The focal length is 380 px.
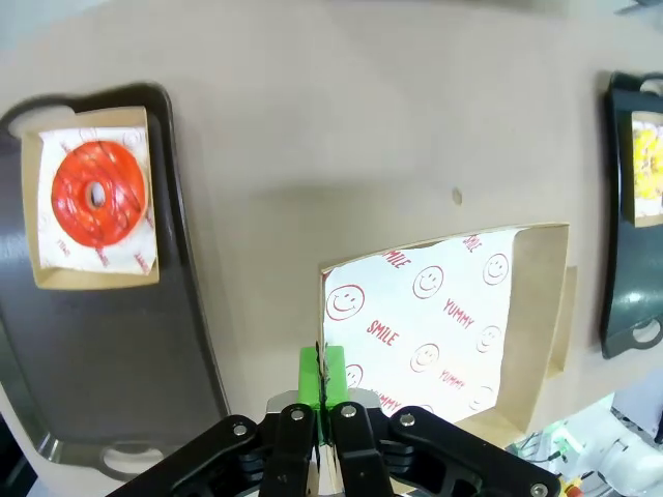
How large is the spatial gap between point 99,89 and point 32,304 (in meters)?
0.232

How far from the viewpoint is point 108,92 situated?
0.852 feet

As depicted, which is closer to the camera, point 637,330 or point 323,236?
point 323,236

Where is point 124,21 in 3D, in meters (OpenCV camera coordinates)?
(-0.194, -0.218, 0.266)

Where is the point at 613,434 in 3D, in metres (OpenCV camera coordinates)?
(0.588, 0.377, 0.552)

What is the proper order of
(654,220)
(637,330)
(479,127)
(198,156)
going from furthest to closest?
(637,330) > (654,220) > (479,127) > (198,156)

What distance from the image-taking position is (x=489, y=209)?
1.185ft

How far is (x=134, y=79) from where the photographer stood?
282 millimetres

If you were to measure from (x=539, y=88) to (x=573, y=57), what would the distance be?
0.268 feet

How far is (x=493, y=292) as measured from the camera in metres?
0.194

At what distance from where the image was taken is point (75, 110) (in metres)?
0.260

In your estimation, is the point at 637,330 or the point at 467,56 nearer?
the point at 467,56

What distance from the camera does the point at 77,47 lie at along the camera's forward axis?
262mm

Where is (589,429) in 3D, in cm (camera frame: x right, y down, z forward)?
(54.9, 37.4, 59.6)

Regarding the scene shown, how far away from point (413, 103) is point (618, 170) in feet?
0.907

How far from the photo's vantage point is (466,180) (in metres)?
0.351

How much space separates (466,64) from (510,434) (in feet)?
1.076

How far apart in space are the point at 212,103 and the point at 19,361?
36.6 centimetres

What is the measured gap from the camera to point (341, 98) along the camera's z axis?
0.316 m

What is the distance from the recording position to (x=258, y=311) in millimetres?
347

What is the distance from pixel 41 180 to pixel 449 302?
0.345m

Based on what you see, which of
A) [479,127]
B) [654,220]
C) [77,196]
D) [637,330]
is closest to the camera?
[77,196]

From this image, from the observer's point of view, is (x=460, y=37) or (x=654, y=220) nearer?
(x=460, y=37)
